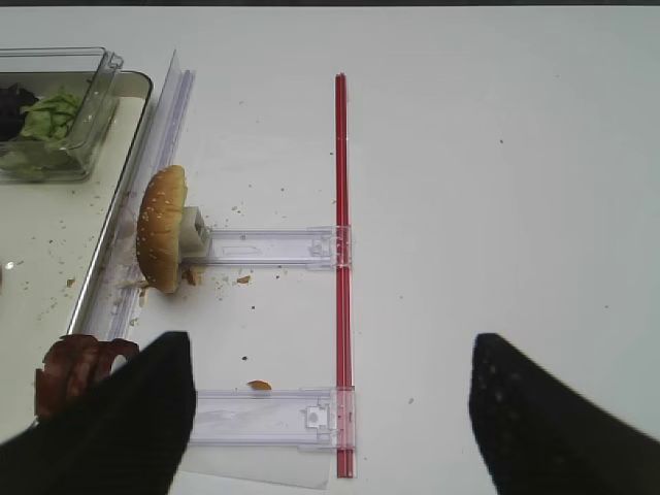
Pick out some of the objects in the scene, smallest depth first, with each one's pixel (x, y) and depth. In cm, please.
clear plastic holder: [311, 419], 33.0 cm
red strip: [343, 364], 35.3 cm
clear plastic holder: [116, 298], 38.4 cm
brown crumb: [193, 276], 39.5 cm
clear plastic holder: [319, 248], 41.2 cm
beige tray: [54, 239], 41.4 cm
green lettuce: [52, 118], 47.5 cm
clear plastic container: [58, 106], 48.3 cm

